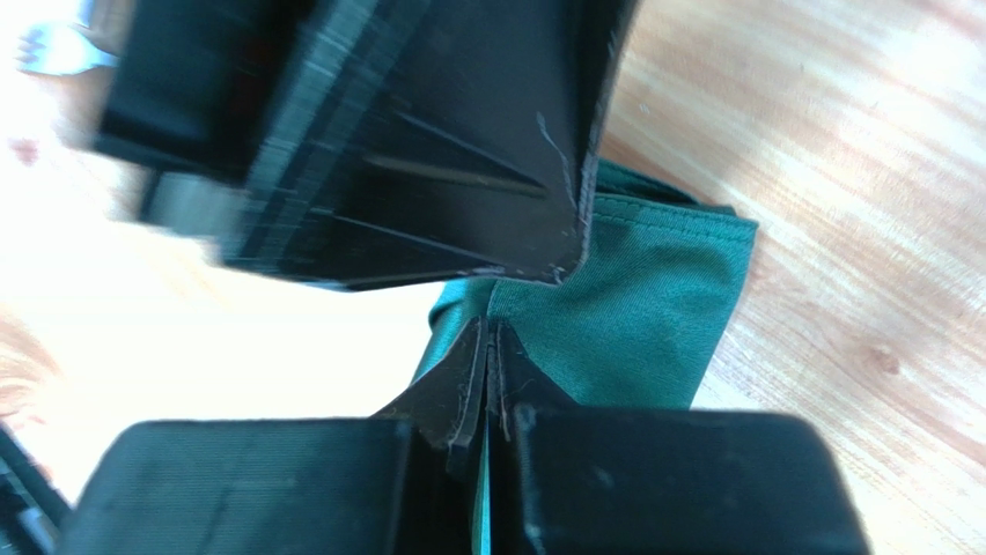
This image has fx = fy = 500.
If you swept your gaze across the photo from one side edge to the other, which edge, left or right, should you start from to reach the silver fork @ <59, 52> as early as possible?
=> Left
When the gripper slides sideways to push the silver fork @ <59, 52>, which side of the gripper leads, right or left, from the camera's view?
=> Left
